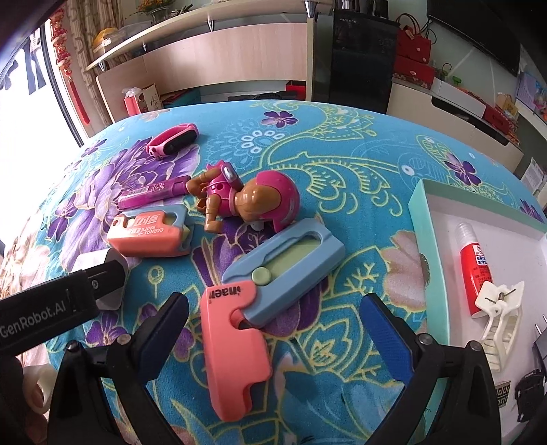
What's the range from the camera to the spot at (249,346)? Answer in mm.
86 mm.
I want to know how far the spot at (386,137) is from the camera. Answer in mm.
204 mm.
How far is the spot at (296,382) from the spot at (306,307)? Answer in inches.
1.7 in.
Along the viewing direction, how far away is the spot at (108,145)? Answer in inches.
10.4 in.
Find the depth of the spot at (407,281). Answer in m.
0.115 m.
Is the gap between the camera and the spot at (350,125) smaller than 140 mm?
No.
